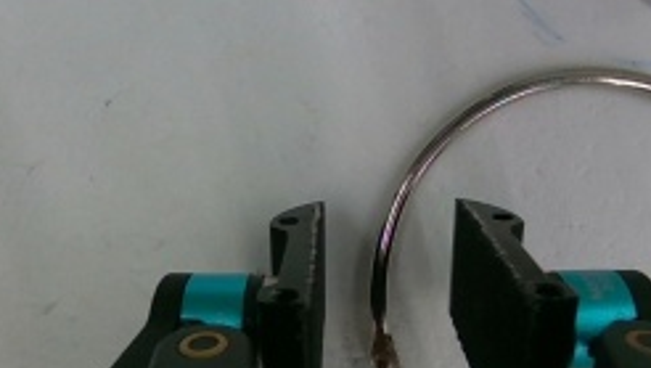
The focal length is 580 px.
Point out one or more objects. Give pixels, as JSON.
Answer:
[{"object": "key ring", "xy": [385, 361]}]

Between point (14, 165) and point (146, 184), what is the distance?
2.6 cm

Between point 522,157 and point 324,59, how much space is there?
0.043 meters

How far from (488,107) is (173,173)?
6.2 centimetres

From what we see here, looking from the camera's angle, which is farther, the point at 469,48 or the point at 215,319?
the point at 469,48

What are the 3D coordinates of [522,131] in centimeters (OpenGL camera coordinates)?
(3.8, 1.0, -11.3)

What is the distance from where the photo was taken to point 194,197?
113mm

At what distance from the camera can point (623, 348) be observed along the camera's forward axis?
61 millimetres

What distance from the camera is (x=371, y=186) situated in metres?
0.113

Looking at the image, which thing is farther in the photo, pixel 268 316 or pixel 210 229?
pixel 210 229

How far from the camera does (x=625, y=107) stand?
0.371 ft

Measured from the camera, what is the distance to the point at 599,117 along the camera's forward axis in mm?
113

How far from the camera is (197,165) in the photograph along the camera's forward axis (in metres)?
0.112

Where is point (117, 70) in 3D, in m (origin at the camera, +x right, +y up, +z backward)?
(-0.039, 0.021, -0.111)

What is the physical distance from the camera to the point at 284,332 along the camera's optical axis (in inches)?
2.63

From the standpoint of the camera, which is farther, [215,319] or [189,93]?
[189,93]

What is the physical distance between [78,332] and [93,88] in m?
0.048

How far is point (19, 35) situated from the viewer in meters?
0.111
